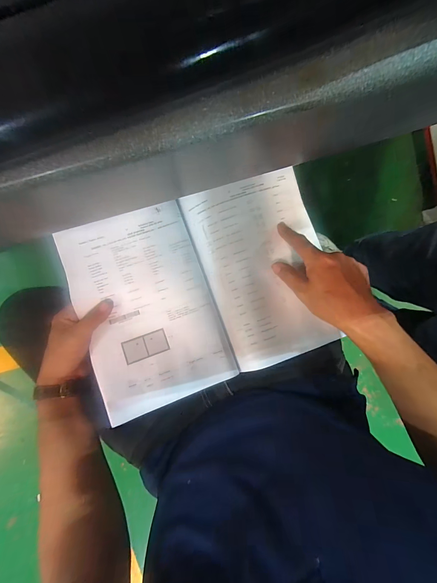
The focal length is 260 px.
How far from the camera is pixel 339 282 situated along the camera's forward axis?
0.315 m

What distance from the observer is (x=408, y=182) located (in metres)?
1.117

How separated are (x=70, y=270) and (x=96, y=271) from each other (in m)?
0.036

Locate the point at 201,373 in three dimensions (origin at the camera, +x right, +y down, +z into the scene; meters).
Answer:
(-0.026, 0.122, 0.395)

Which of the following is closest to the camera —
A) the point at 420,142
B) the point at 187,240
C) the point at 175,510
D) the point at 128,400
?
the point at 175,510

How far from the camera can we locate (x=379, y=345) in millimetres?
294

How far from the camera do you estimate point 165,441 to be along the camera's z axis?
40.6cm

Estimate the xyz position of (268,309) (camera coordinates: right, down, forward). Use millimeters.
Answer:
(74, 27, 391)

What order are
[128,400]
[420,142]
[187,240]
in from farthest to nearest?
1. [420,142]
2. [187,240]
3. [128,400]

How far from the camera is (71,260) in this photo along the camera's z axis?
1.268ft

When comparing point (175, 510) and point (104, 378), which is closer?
point (175, 510)

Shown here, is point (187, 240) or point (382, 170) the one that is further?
point (382, 170)

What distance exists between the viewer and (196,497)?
0.919ft

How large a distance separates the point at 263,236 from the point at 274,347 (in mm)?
166

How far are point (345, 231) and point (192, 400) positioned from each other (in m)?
1.167

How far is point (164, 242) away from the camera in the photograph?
0.414m

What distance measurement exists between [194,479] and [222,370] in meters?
0.139

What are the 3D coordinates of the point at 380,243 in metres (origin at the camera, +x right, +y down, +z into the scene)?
(0.357, -0.105, 0.583)

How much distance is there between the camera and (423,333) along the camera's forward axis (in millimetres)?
468

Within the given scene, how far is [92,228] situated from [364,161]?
117.4cm

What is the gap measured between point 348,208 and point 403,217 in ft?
0.759

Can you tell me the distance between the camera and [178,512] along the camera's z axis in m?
0.294

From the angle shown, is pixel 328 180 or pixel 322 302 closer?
pixel 322 302
